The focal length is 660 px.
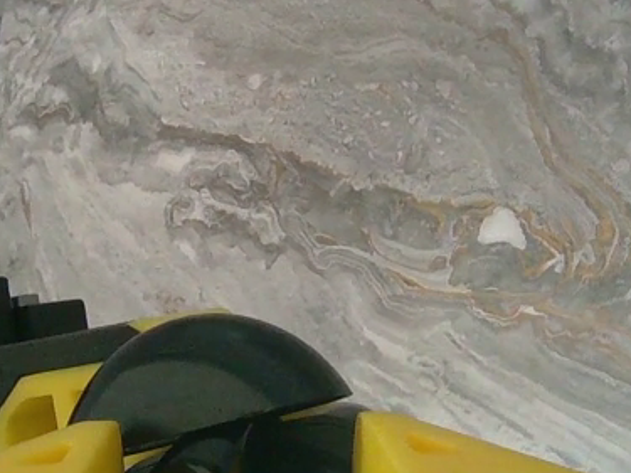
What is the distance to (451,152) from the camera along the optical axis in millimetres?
324

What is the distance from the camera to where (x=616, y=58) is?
286 millimetres

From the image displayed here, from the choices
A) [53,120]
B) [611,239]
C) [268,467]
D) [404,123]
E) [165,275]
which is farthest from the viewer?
[53,120]

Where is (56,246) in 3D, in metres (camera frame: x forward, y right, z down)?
(0.509, -0.208, 0.009)

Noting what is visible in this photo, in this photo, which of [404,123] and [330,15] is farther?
[330,15]

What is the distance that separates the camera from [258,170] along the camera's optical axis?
394 mm

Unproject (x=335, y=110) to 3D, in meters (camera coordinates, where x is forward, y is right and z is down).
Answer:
(0.366, 0.011, -0.070)

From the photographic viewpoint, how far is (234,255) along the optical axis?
0.397m

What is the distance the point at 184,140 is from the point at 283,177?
0.302 feet

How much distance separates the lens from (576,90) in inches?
11.56

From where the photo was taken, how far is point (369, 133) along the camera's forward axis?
352 mm

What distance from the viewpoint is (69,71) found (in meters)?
0.528

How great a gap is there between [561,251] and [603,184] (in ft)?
0.105

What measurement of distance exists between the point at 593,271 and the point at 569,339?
1.15 inches

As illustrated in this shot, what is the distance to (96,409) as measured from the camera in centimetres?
9.6

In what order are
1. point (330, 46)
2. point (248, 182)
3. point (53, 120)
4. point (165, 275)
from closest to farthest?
point (330, 46), point (248, 182), point (165, 275), point (53, 120)

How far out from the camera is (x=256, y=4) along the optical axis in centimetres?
40.9

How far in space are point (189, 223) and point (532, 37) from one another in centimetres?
22.9

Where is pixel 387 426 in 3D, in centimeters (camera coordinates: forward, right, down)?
(8.8, 0.9, 2.5)

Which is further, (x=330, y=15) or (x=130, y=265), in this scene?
(x=130, y=265)

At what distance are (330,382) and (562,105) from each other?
24.1cm

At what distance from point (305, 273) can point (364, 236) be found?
4.1cm

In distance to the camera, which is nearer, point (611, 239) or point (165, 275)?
point (611, 239)
